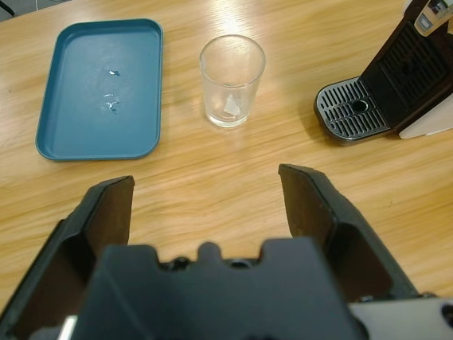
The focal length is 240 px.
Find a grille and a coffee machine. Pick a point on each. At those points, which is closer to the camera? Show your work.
Grille: at (347, 109), depth: about 30.2 cm
Coffee machine: at (402, 95), depth: about 26.1 cm
Compare the depths: 26.1 < 30.2
Answer: coffee machine
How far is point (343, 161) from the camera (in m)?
0.308
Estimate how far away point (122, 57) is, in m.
0.365
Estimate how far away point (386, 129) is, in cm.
29.1
